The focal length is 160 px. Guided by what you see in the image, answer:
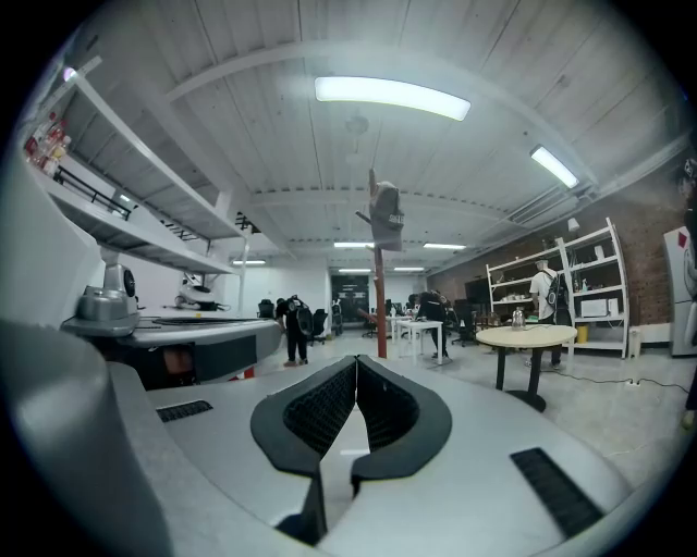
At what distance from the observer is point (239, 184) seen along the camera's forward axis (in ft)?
5.058

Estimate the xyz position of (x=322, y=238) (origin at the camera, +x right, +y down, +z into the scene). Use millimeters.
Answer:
(-729, -918, 3543)

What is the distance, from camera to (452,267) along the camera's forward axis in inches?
153.46

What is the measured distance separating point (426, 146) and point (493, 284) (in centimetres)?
298.5

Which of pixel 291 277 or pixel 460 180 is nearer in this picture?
pixel 460 180

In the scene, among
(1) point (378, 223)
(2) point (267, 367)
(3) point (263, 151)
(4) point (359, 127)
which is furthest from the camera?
(2) point (267, 367)

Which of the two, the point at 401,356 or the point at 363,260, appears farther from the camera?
the point at 363,260

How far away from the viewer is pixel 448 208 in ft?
6.650

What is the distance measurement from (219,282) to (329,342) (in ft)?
10.398

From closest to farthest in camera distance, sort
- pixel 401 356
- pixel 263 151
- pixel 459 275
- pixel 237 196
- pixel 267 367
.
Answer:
1. pixel 263 151
2. pixel 237 196
3. pixel 267 367
4. pixel 401 356
5. pixel 459 275

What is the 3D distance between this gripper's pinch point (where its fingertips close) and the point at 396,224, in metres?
0.415

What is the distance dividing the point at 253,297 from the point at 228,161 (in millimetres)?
3480

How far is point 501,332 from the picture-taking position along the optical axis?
1073 millimetres

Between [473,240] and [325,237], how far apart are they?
335.4cm

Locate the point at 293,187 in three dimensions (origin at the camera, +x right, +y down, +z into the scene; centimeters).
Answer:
(-79.8, -118.7, 186.3)

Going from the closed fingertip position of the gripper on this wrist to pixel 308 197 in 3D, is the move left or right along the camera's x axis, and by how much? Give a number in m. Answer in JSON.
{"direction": "left", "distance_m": 0.589}

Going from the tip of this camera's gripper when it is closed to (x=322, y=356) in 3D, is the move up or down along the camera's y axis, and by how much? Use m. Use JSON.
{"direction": "down", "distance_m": 1.382}

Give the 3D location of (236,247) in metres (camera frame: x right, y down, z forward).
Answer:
(-3.011, -0.822, 3.577)

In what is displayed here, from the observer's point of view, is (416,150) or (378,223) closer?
(378,223)

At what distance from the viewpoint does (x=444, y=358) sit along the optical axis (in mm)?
2276

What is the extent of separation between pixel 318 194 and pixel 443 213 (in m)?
1.976

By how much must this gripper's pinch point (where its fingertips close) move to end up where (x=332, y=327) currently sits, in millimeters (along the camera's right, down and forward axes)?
(-662, 1359, 4536)

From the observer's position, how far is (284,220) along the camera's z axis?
8.672 ft

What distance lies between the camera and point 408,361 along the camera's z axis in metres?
2.363

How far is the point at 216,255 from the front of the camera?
130.3 centimetres

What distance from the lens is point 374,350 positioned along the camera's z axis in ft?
10.731

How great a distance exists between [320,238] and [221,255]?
2.334 m
